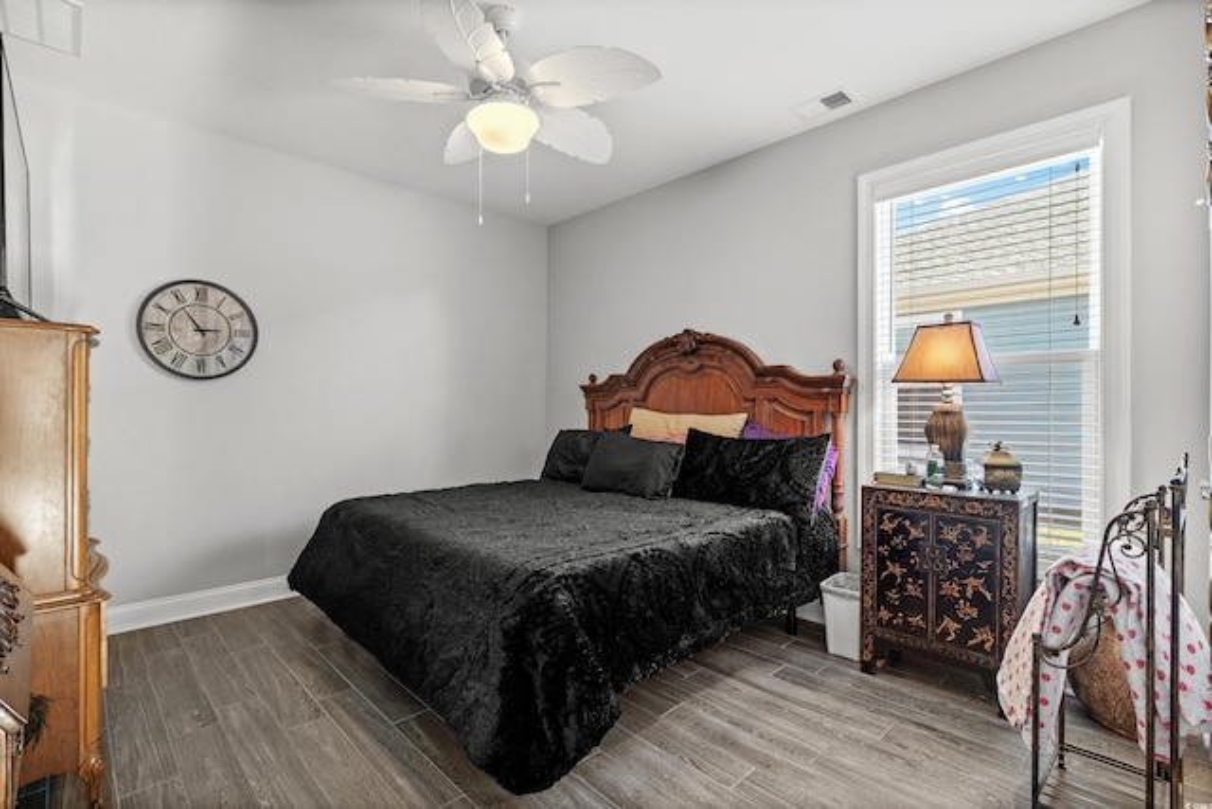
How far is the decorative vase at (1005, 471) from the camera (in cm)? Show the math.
Endpoints: (1001, 441), (1001, 493)
Actual size ≈ 21.6 cm
Size in the image = 493 − 441 = 52 px
Focal length ≈ 580 px
Depth = focal length × actual size ÷ size in the image = 580 × 21.6 ÷ 52 = 240.9 cm
